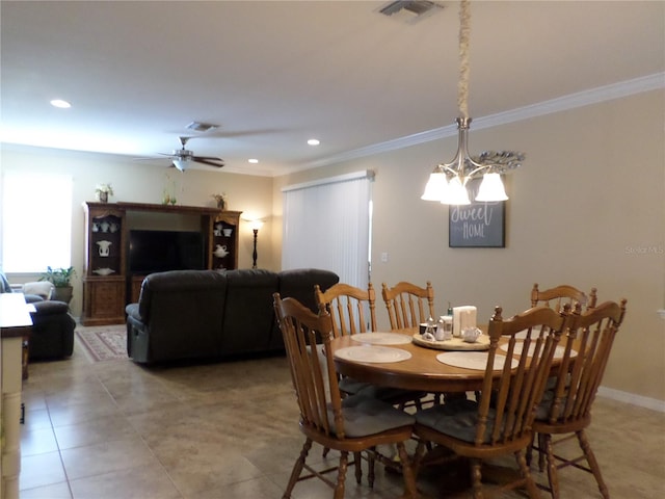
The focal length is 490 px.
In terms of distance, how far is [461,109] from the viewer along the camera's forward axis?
2.49 metres

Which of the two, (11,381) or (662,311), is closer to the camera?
(11,381)

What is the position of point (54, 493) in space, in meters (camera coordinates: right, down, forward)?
(-1.31, 1.15, 2.31)

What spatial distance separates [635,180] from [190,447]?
3788 mm

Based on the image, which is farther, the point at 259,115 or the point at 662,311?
the point at 259,115

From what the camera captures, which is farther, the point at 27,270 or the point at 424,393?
the point at 27,270

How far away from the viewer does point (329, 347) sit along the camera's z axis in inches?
77.0

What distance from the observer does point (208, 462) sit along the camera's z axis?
8.84 ft

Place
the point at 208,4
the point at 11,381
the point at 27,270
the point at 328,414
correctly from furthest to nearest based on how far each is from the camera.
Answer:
the point at 27,270
the point at 208,4
the point at 328,414
the point at 11,381

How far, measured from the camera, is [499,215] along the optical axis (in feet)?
16.0

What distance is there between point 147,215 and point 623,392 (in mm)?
6724

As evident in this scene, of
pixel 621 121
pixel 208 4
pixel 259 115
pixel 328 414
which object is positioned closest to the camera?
pixel 328 414

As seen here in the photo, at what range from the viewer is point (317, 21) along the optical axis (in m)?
2.93

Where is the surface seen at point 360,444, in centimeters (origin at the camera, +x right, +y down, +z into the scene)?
(11, 79, 199)

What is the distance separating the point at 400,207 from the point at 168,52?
345 centimetres

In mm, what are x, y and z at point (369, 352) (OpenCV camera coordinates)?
(174, 487, 2312)

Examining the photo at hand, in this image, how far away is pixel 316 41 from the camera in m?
3.21

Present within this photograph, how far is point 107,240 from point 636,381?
22.4 ft

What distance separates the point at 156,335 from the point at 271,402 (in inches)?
52.7

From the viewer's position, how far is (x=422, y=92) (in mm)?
4215

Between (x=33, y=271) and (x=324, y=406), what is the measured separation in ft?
21.6

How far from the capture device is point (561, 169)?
173 inches

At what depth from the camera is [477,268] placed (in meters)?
5.12
